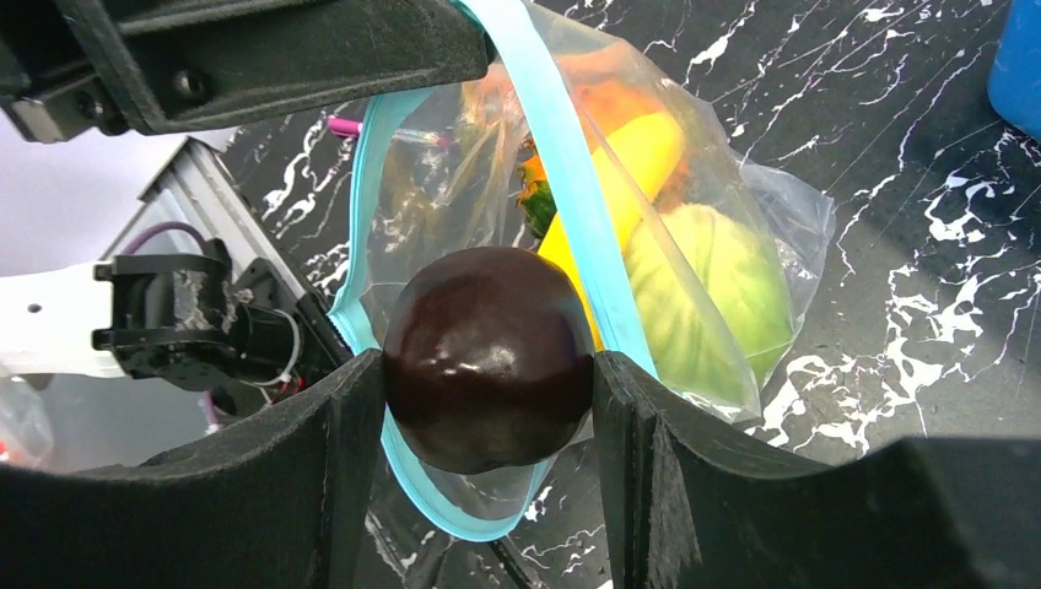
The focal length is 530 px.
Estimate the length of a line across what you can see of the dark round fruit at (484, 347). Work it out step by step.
Physical span ~ 6.0 cm
Opposite edges: (467, 249), (505, 467)
Apparent span = sqrt((505 - 467)**2 + (467 - 249)**2) = 221 px
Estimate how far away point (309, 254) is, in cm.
48.8
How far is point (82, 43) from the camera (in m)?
0.115
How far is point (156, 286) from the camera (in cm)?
34.4
